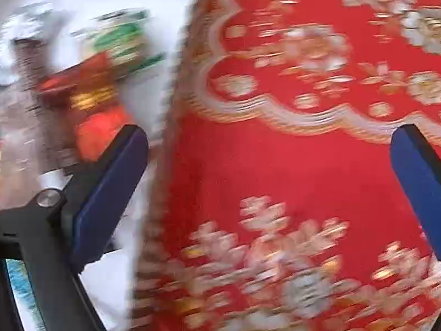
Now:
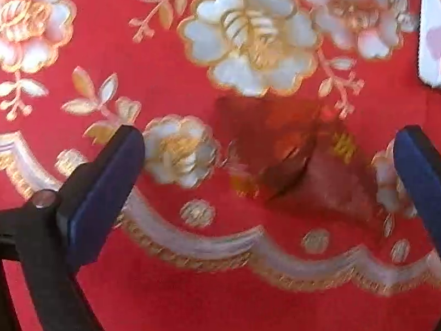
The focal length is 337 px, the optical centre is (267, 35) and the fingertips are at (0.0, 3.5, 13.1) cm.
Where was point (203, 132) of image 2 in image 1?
[434, 75]
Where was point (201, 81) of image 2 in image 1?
[421, 54]
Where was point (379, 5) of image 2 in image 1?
out of view
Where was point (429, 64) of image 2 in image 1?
out of view
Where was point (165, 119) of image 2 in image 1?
[414, 74]
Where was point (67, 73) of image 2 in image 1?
[357, 66]
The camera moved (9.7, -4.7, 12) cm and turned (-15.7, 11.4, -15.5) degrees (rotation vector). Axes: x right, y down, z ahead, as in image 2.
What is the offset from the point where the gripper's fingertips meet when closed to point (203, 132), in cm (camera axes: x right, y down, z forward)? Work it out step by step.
In image 1: (434, 75)
Lens distortion: too large to triangulate
Depth ≈ 12.6 cm
Right of the camera ≈ -2.5 cm
Down from the camera ≈ 3.8 cm
Offset = (right, down, depth) − fingertips = (-2.5, 3.8, 12.6) − (0.0, 3.5, 13.1) = (-2.5, 0.3, -0.5) cm
Between the fingers? maybe
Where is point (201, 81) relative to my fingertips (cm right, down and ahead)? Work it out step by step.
In image 1: (421, 54)
Lens distortion: too large to triangulate
Depth ≈ 13.4 cm
Right of the camera = (x − centre x) × depth ÷ focal length = (201 − 267) × 13.4 ÷ 337 = -2.6 cm
Down from the camera = (y − centre y) × depth ÷ focal length = (81 − 35) × 13.4 ÷ 337 = 1.8 cm
Offset = (right, down, depth) − fingertips = (-2.6, 1.8, 13.4) − (0.0, 3.5, 13.1) = (-2.6, -1.7, 0.3) cm
Between the fingers? maybe
